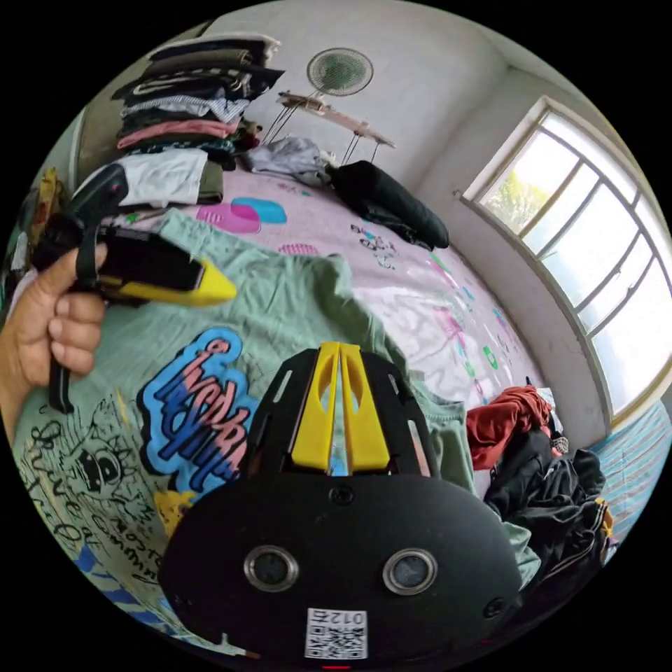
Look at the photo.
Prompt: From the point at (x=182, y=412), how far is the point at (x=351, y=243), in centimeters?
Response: 59.2 cm.

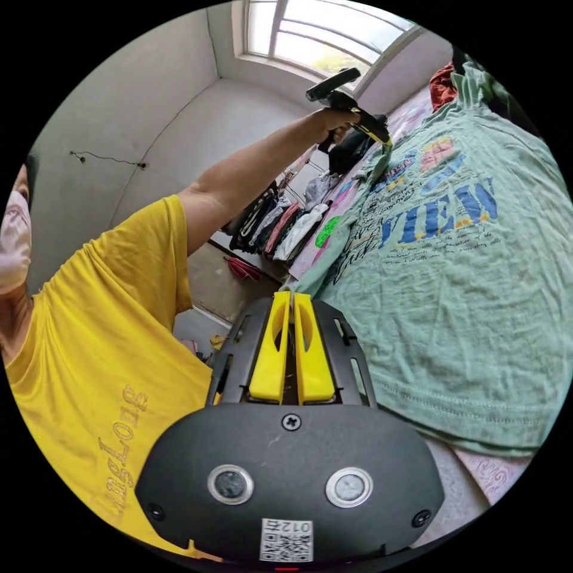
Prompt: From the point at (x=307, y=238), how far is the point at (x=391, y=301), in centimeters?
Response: 81.6 cm.

